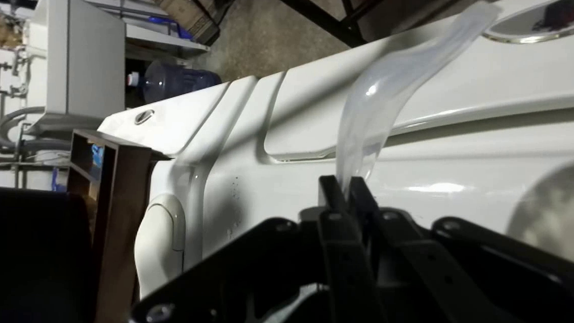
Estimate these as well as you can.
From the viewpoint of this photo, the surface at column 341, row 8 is 5.2 ft away.
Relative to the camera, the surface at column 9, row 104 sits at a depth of 8.8 ft.
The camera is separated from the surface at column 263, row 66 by 6.7 ft.
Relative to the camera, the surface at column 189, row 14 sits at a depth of 8.7 ft.
